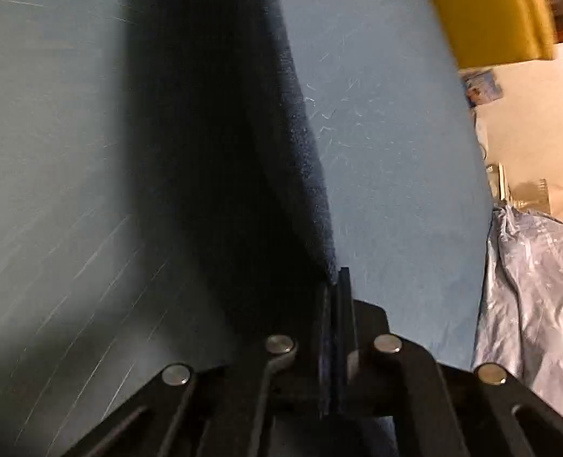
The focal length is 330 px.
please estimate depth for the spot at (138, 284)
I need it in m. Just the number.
0.177

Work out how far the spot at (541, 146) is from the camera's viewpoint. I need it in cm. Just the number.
158.2

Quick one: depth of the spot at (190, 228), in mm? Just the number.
207

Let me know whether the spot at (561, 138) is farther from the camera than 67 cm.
Yes.

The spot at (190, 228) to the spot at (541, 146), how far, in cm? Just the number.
222.8

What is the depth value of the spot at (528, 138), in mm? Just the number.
1615

